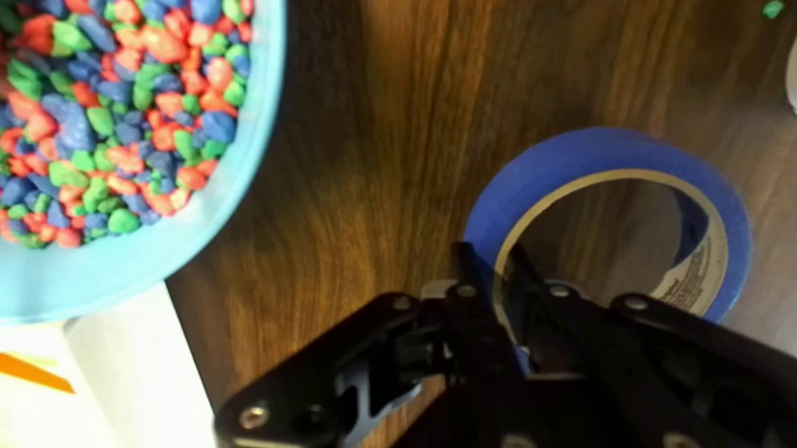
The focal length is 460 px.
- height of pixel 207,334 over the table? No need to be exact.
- 0 mm
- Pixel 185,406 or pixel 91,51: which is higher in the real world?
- pixel 91,51
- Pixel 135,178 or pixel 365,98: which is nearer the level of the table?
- pixel 365,98
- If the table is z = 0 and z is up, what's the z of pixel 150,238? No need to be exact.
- 53 mm
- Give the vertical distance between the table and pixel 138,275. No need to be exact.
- 65 mm
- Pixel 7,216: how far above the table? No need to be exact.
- 44 mm
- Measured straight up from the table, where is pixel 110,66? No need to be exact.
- 47 mm
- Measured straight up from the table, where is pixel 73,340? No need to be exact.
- 60 mm
